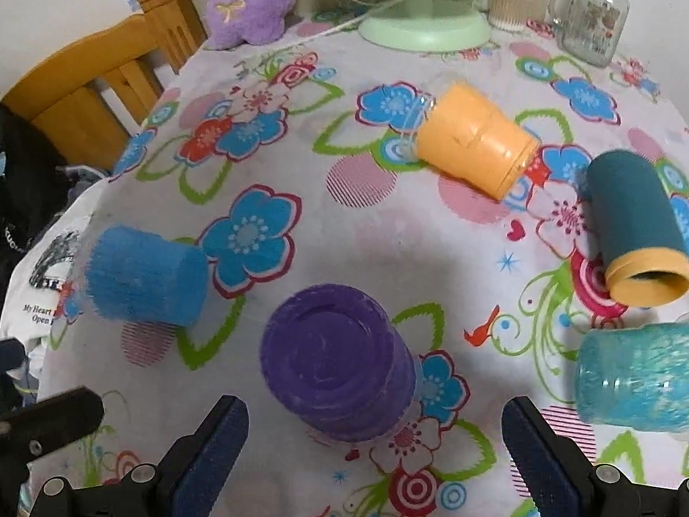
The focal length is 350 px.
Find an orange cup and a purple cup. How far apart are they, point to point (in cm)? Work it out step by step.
Orange cup: pixel (467, 139), depth ≈ 20.1 cm
Purple cup: pixel (337, 363), depth ≈ 12.6 cm
Offset across the image ≈ 14.6 cm
Depth offset = 20.1 - 12.6 = 7.5 cm
Straight-line distance = √(offset across the image² + depth offset²) = √(14.6² + 7.5²) = 16.4 cm
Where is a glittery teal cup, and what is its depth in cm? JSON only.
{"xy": [657, 376], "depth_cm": 13.0}
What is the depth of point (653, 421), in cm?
13.3
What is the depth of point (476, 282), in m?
0.219
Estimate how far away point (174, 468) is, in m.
0.071
